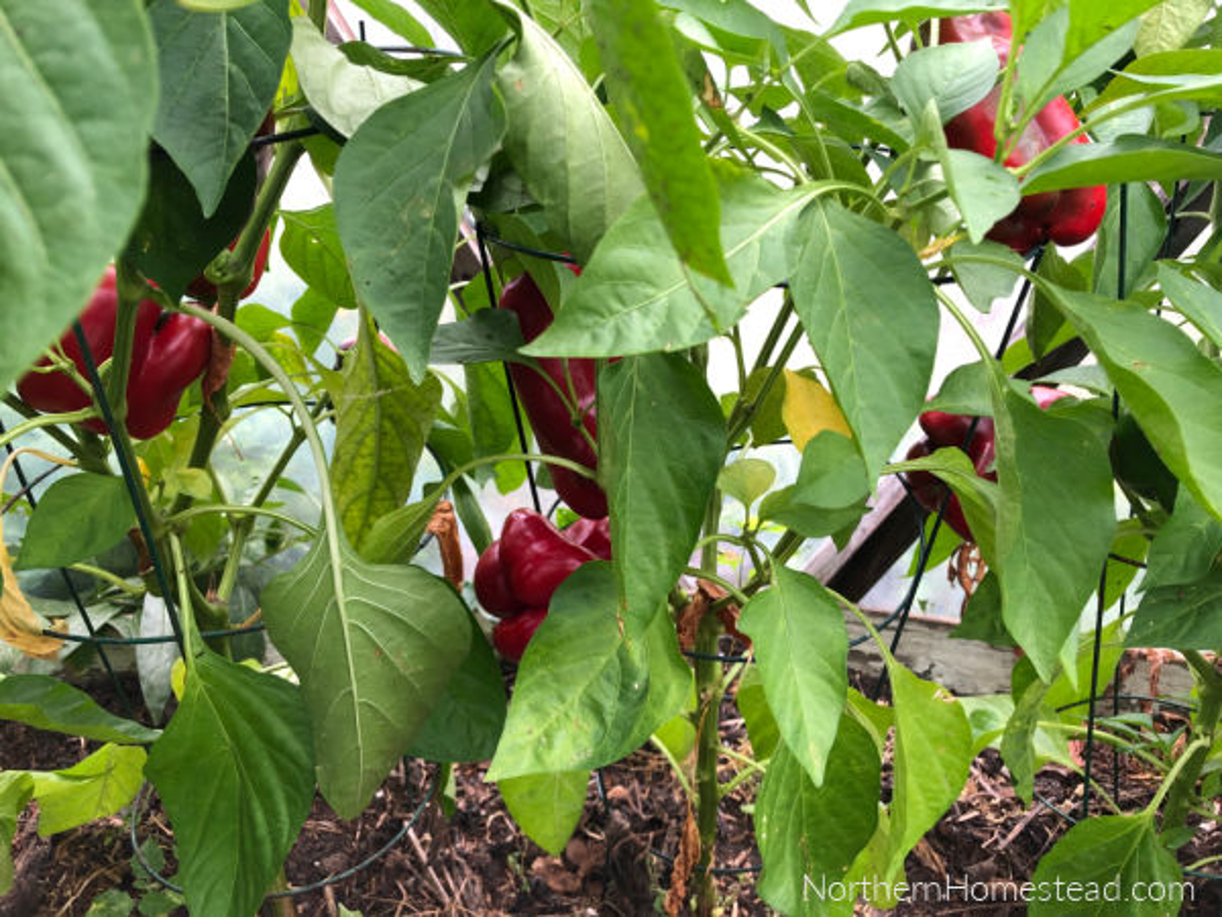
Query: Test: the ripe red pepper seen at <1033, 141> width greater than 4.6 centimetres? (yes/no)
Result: Yes.
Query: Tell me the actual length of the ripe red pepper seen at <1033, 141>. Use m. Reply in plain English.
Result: In the real world, the longest dimension of the ripe red pepper seen at <1033, 141> is about 0.126 metres.
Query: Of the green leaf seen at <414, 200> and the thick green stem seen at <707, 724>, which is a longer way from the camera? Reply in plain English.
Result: From the camera's viewpoint, the farther of the green leaf seen at <414, 200> and the thick green stem seen at <707, 724> is the thick green stem.
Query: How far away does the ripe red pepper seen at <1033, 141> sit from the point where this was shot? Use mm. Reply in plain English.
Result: The z-distance from the camera to the ripe red pepper seen at <1033, 141> is 709 millimetres.
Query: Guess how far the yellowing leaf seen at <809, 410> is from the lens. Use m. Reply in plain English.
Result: The yellowing leaf seen at <809, 410> has a depth from the camera of 0.751 metres.
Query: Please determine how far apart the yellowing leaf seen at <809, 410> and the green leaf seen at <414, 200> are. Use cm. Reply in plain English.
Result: The vector from the yellowing leaf seen at <809, 410> to the green leaf seen at <414, 200> has a length of 28.4 centimetres.
